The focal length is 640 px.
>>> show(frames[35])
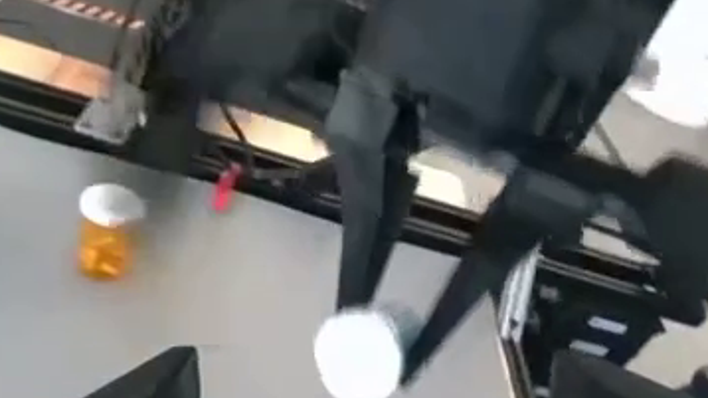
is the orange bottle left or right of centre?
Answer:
Left.
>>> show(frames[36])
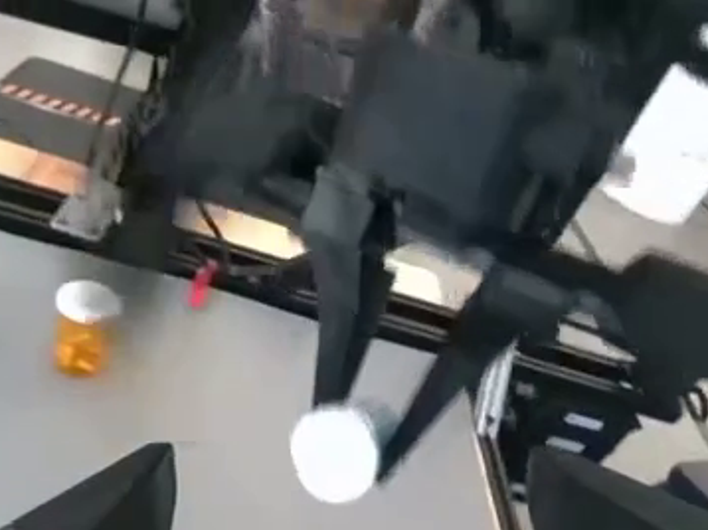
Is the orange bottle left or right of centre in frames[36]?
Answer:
Left.
